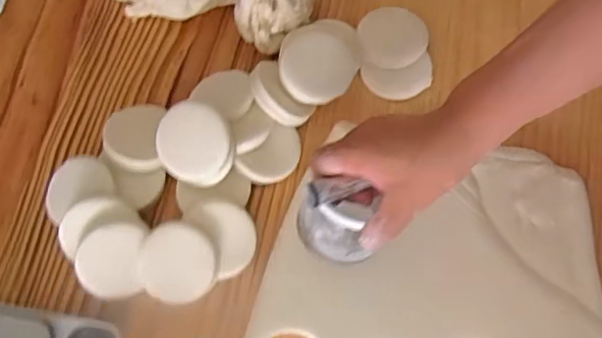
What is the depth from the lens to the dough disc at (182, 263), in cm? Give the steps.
Edge pixels: (176, 220), (176, 306)
True size across the view: about 7.6 cm
Size in pixels = 306 - 220 = 86 px
Focal length: about 560 px
Depth = focal length * true size / size in pixels = 560 * 7.6 / 86 = 49.5 cm
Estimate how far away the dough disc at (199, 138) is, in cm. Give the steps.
Edge pixels: (194, 101), (194, 186)
True size across the view: about 7.9 cm
Size in pixels = 186 - 101 = 85 px
Depth = focal length * true size / size in pixels = 560 * 7.9 / 85 = 52.0 cm
